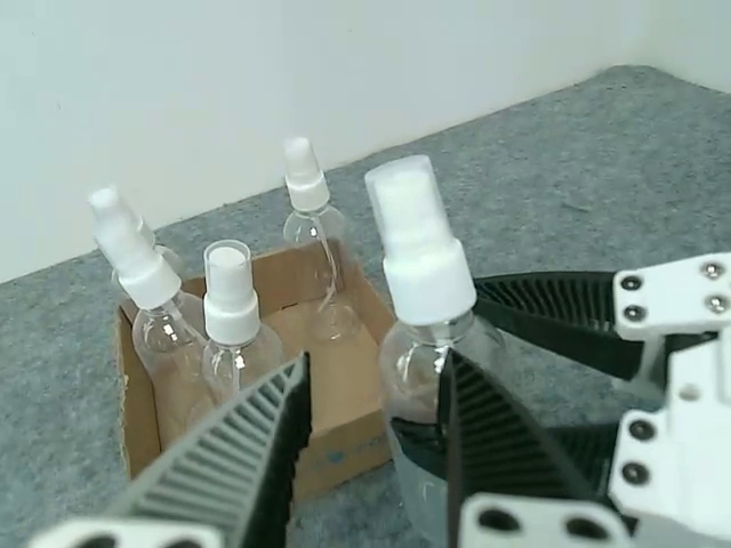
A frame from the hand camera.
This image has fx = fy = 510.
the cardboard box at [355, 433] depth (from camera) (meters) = 0.27
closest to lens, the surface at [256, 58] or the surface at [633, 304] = surface at [633, 304]
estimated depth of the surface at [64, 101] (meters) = 0.42
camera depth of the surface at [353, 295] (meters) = 0.37
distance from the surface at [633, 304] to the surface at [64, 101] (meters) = 0.44
